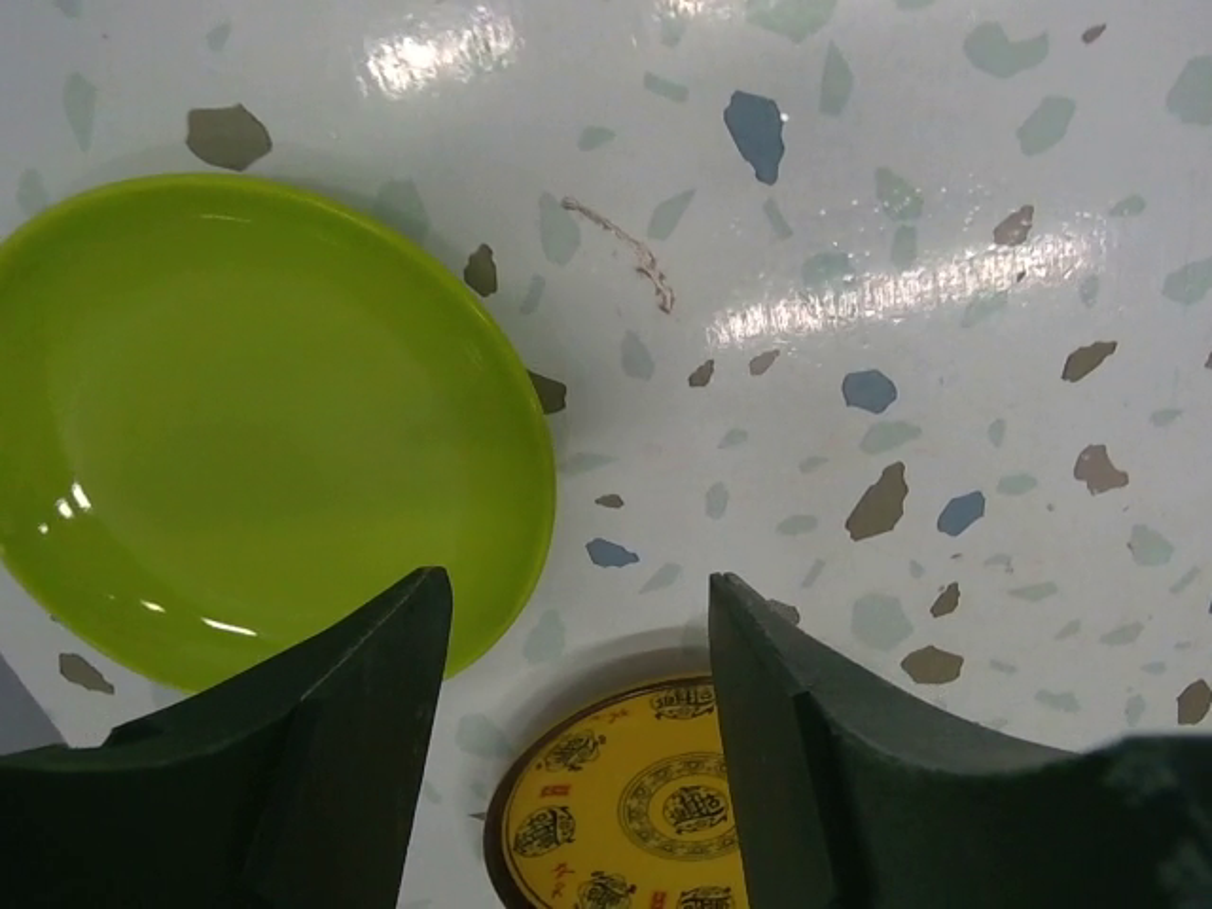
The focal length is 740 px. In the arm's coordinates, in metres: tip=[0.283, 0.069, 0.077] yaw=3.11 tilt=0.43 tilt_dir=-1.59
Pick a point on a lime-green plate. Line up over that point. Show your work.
Lime-green plate: at (247, 417)
Spot straight below the gripper: (587, 455)
Error right in the image ≈ -0.090 m
Error up in the image ≈ 0.013 m
Image right, in the arm's axes = (cos(yaw), sin(yaw)) = (cos(3.11), sin(3.11)) = (-1.000, 0.032)
Image up, in the arm's axes = (-sin(yaw), cos(yaw)) = (-0.032, -1.000)
Move = error right * image right + error up * image up = -0.090 * (-1.000, 0.032) + 0.013 * (-0.032, -1.000) = (0.090, -0.016) m
Goal = tip + move = (0.283, 0.069) + (0.090, -0.016) = (0.373, 0.053) m
Length of the move = sqrt(0.090^2 + (-0.016)^2) = 0.091 m
Lined up to begin with (within 0.02 m)? 0.091 >= 0.02, so no
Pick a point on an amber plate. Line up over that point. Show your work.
Amber plate: at (635, 824)
Spot straight below the gripper: (587, 455)
Error right in the image ≈ 0.017 m
Error up in the image ≈ -0.146 m
Image right, in the arm's axes = (cos(yaw), sin(yaw)) = (cos(3.11), sin(3.11)) = (-1.000, 0.032)
Image up, in the arm's axes = (-sin(yaw), cos(yaw)) = (-0.032, -1.000)
Move = error right * image right + error up * image up = 0.017 * (-1.000, 0.032) + (-0.146) * (-0.032, -1.000) = (-0.012, 0.147) m
Goal = tip + move = (0.283, 0.069) + (-0.012, 0.147) = (0.271, 0.216) m
Length of the move = sqrt((-0.012)^2 + 0.147^2) = 0.147 m
Lined up to begin with (within 0.02 m)? 0.147 >= 0.02, so no
